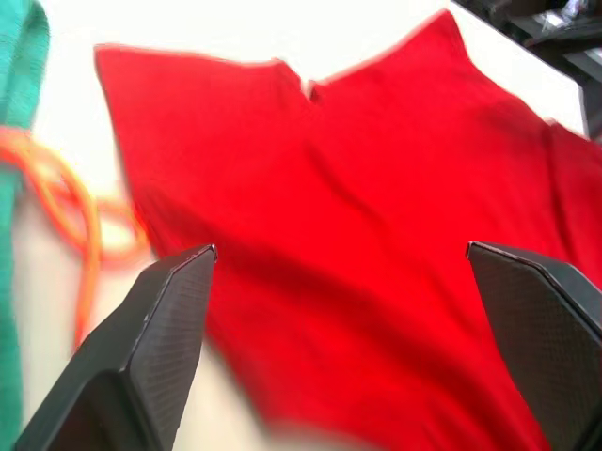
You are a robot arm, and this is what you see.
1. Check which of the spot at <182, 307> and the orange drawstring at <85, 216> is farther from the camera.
orange drawstring at <85, 216>
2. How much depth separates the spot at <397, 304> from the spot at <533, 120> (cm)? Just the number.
17.7
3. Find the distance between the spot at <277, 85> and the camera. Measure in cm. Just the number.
25.4
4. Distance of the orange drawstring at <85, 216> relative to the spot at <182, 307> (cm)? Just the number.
9.8
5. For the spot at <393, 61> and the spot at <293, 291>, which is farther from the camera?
spot at <393, 61>
